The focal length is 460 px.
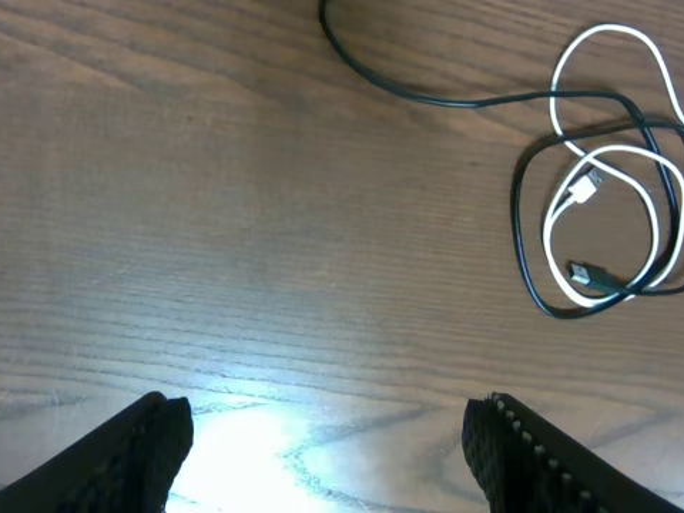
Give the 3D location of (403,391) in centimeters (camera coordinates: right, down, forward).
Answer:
(4.0, 8.8, 30.5)

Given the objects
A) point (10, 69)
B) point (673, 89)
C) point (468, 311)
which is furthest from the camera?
point (673, 89)

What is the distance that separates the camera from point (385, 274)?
0.298m

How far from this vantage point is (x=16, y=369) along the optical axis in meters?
0.254

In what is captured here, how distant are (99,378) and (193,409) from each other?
5.7cm

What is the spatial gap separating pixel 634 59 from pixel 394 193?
20.2 cm

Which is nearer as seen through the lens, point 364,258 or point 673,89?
point 364,258

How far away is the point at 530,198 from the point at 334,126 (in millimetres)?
143

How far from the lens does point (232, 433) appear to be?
0.283 meters

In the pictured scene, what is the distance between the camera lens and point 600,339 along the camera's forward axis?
33.5 cm

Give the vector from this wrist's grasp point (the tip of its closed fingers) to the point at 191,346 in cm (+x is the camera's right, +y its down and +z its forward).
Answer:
(-8.7, 2.0, 17.9)

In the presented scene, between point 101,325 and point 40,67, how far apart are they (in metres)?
0.147

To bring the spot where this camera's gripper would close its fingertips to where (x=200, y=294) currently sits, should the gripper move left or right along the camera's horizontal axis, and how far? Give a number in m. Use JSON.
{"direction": "left", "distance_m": 0.081}

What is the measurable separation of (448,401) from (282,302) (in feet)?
0.428

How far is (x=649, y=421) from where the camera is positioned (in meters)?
0.348

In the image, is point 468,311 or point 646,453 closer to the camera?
point 468,311

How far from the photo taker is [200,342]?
0.275 meters

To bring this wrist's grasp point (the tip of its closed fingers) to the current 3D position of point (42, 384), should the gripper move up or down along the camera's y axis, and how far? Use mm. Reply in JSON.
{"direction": "down", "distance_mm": 39}

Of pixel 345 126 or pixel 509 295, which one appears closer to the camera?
pixel 345 126

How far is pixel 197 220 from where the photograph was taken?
27.1 centimetres

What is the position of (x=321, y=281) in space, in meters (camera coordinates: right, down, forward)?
(-0.013, 0.016, 0.289)

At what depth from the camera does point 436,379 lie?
30.9cm

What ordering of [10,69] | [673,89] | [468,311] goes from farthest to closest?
1. [673,89]
2. [468,311]
3. [10,69]

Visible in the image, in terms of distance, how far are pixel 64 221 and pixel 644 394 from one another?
1.345 ft

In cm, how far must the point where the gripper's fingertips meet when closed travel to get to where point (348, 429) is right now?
21.8

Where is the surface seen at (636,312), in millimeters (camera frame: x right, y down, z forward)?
(214, 41, 340)

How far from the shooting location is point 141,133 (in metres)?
0.261
